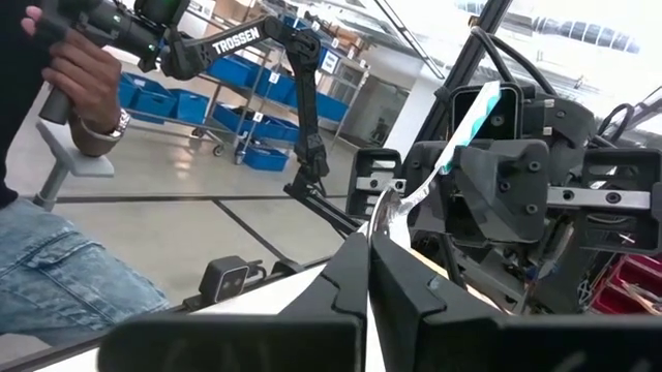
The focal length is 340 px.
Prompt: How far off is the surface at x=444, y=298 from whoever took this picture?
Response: 6.3 cm

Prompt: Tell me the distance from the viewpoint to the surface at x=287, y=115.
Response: 410.8 cm

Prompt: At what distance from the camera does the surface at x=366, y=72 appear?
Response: 495.7 cm

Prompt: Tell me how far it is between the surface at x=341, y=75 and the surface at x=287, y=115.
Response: 117.1 cm

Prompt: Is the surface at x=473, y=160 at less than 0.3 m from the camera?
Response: yes

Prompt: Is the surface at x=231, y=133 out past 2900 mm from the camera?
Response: yes

